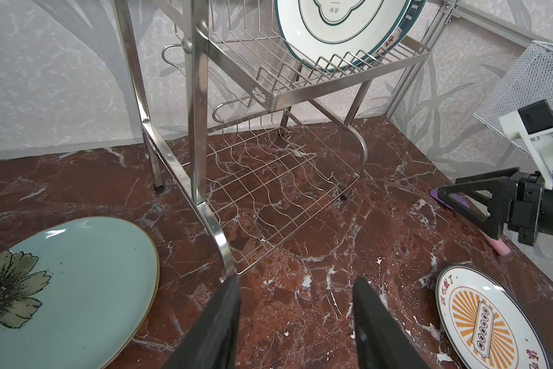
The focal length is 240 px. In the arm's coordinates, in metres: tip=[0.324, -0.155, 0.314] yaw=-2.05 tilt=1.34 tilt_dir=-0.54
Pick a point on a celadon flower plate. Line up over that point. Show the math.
Celadon flower plate: pixel (59, 294)
Going straight down, the gripper lands: below the picture
Error right in the picture ≈ -0.232 m
Error up in the picture ≈ 0.087 m
Picture right, in the arm's axes = (cos(yaw), sin(yaw)) = (cos(-2.05), sin(-2.05)) = (-0.461, -0.887)
Picture up, in the arm's axes = (-sin(yaw), cos(yaw)) = (0.887, -0.461)
Move = error right × picture right + error up × picture up = -0.232 × (-0.461, -0.887) + 0.087 × (0.887, -0.461) = (0.184, 0.166) m
New position = tip + move = (0.324, -0.155) + (0.184, 0.166) = (0.508, 0.011) m
Length of the move = √(0.184² + 0.166²) = 0.248 m
Lined up already (within 0.02 m)? 0.248 ≥ 0.02, so no
